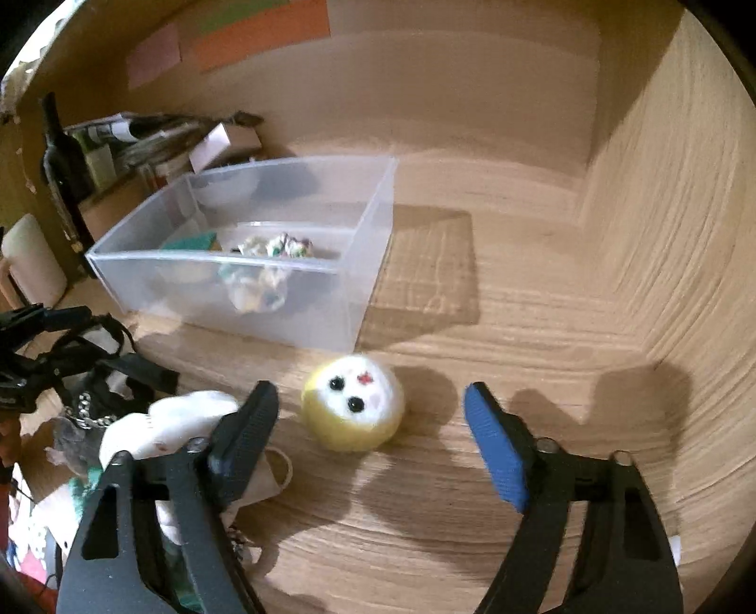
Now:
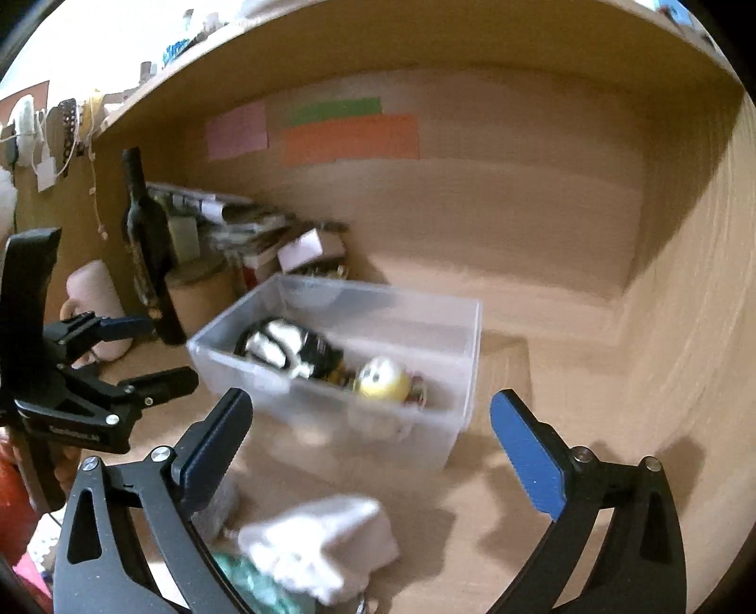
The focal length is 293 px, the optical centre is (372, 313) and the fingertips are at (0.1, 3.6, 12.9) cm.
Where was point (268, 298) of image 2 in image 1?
[180, 202]
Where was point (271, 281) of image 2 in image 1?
[180, 182]
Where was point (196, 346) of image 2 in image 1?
[96, 253]
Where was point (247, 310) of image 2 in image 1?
[154, 211]
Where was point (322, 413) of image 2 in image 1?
[203, 291]
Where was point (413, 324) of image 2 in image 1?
[337, 206]
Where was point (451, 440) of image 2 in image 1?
[342, 302]
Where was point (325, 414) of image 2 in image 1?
[206, 290]
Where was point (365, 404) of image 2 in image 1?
[230, 260]
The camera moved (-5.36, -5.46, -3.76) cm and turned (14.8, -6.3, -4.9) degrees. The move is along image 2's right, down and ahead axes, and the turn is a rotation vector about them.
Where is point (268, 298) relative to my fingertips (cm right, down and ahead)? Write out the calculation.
Match in image 1: (180, 202)
Lens distortion: too large to triangulate
Estimated depth ≈ 34.5 cm
Right of the camera ≈ -12.9 cm
Down from the camera ≈ -1.9 cm
From the fingertips = (right, down, depth) - fingertips = (-12.9, -1.9, 34.5) - (0.1, 3.6, 12.9) = (-13.0, -5.5, 21.6) cm
Between the fingers? no
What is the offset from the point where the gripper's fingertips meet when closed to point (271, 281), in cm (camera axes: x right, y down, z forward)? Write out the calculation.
Match in image 1: (180, 182)
Lens distortion: too large to triangulate
Estimated depth ≈ 34.7 cm
Right of the camera ≈ -12.5 cm
Down from the camera ≈ -4.0 cm
From the fingertips = (right, down, depth) - fingertips = (-12.5, -4.0, 34.7) - (0.1, 3.6, 12.9) = (-12.6, -7.6, 21.8) cm
Between the fingers? no
